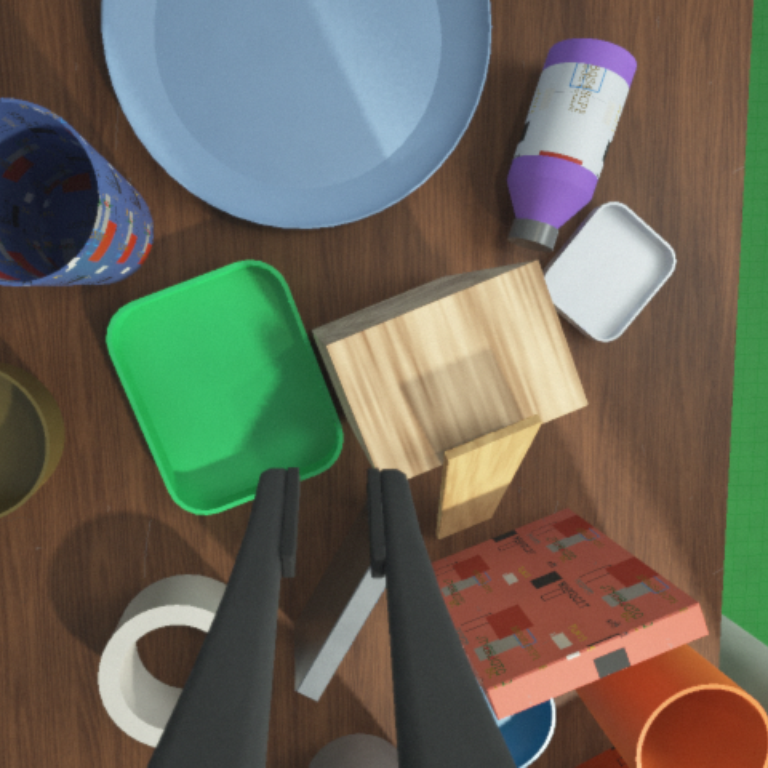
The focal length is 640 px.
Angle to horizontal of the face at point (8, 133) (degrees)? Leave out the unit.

88

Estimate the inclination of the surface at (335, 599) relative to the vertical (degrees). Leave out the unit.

0

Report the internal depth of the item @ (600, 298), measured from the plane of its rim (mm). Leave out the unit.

9

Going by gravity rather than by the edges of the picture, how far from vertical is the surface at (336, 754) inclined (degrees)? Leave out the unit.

7

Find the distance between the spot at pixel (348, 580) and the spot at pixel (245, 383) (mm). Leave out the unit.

150

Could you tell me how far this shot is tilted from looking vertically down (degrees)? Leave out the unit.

11

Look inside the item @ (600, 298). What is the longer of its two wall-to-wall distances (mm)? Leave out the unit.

80

